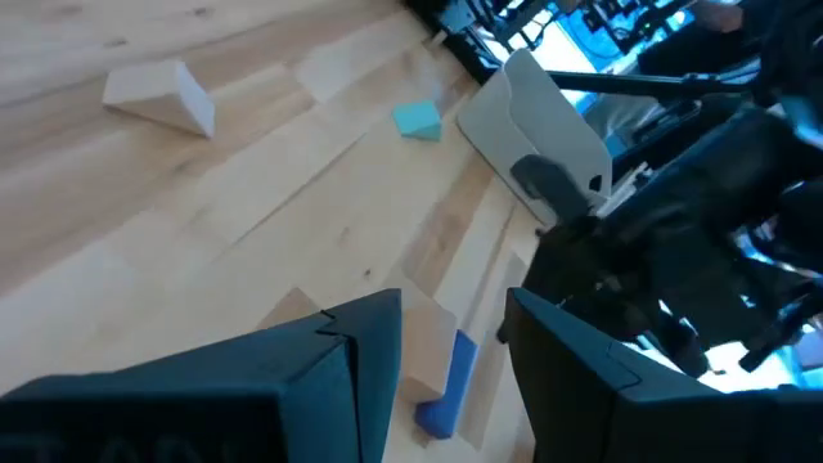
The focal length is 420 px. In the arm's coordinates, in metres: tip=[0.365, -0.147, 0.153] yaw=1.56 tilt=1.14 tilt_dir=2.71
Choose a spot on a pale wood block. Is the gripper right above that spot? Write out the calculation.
Pale wood block: pixel (156, 90)
Spot straight below the gripper: (226, 413)
Gap right in the image ≈ -0.092 m
Gap up in the image ≈ 0.153 m
Image right, in the arm's axes = (cos(yaw), sin(yaw)) = (cos(1.56), sin(1.56)) = (0.011, 1.000)
Image up, in the arm's axes = (-sin(yaw), cos(yaw)) = (-1.000, 0.011)
Move = gap right * image right + gap up * image up = -0.092 * (0.011, 1.000) + 0.153 * (-1.000, 0.011) = (-0.154, -0.090) m
Goal = tip + move = (0.365, -0.147) + (-0.154, -0.090) = (0.211, -0.237) m
Length of the move = sqrt((-0.154)^2 + (-0.090)^2) = 0.178 m
Lined up (within 0.02 m)? 0.178 >= 0.02, so no
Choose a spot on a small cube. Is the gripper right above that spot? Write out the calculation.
Small cube: pixel (416, 116)
Spot straight below the gripper: (226, 413)
Gap right in the image ≈ 0.101 m
Gap up in the image ≈ 0.292 m
Image right, in the arm's axes = (cos(yaw), sin(yaw)) = (cos(1.56), sin(1.56)) = (0.011, 1.000)
Image up, in the arm's axes = (-sin(yaw), cos(yaw)) = (-1.000, 0.011)
Move = gap right * image right + gap up * image up = 0.101 * (0.011, 1.000) + 0.292 * (-1.000, 0.011) = (-0.291, 0.104) m
Goal = tip + move = (0.365, -0.147) + (-0.291, 0.104) = (0.074, -0.043) m
Length of the move = sqrt((-0.291)^2 + 0.104^2) = 0.309 m
Lined up (within 0.02 m)? 0.309 >= 0.02, so no
